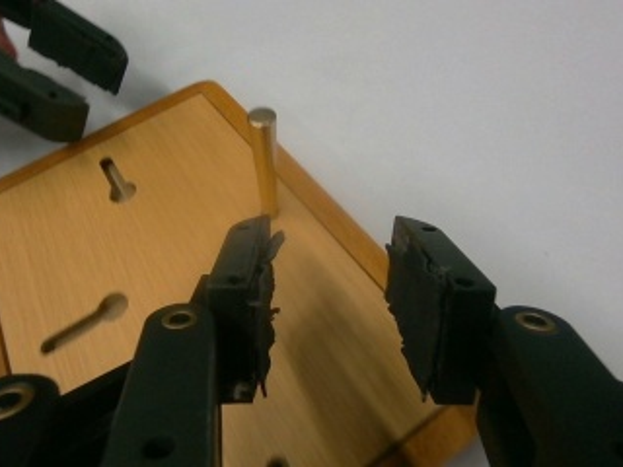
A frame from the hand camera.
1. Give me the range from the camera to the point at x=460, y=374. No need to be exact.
Around 7 centimetres.
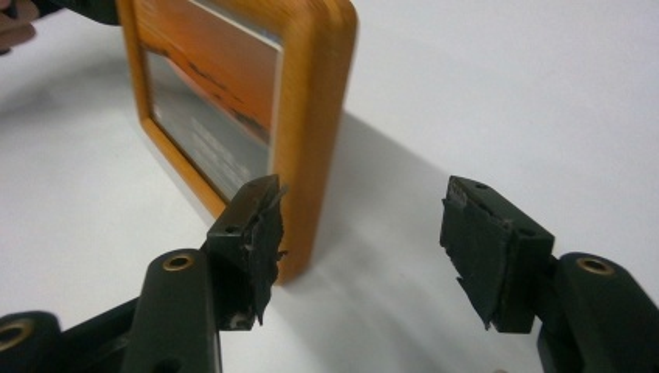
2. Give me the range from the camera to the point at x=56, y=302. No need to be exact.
Around 18 centimetres.
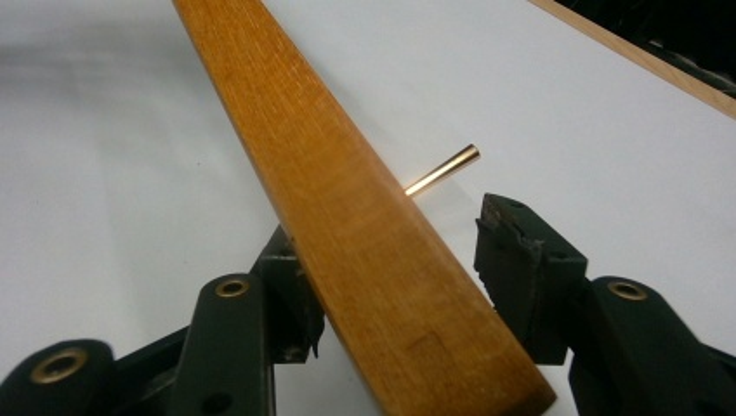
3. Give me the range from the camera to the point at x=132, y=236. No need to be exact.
Around 17 centimetres.
